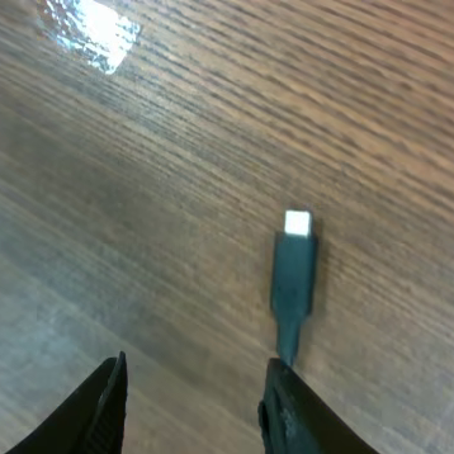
What's the left/right, up/down, in/out move that gets the jaws onto the charger at x=293, y=274?
The charger at x=293, y=274 is 2.8 cm to the right, 0.9 cm up and 3.1 cm forward.
